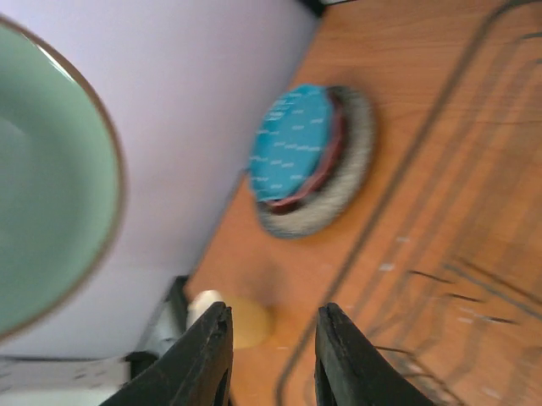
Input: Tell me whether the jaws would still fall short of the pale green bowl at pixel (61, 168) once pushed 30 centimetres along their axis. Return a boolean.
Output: False
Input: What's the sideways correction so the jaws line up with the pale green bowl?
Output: 14.8 centimetres left
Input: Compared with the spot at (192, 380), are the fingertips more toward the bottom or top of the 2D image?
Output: Top
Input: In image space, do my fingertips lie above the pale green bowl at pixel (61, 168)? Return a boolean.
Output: False
